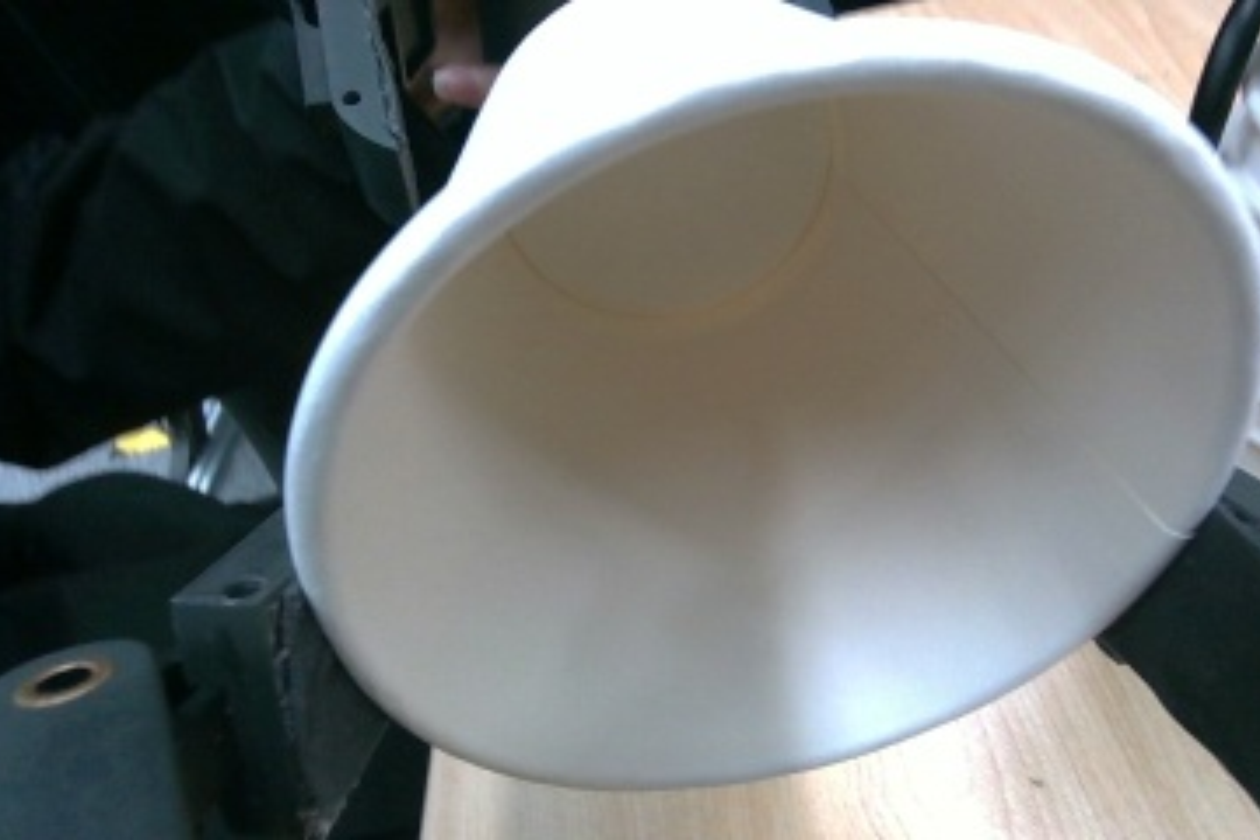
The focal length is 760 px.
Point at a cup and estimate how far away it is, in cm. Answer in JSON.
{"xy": [754, 435], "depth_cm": 10.3}
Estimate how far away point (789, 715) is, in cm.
8.7
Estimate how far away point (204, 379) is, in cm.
31.7
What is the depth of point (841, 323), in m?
0.103
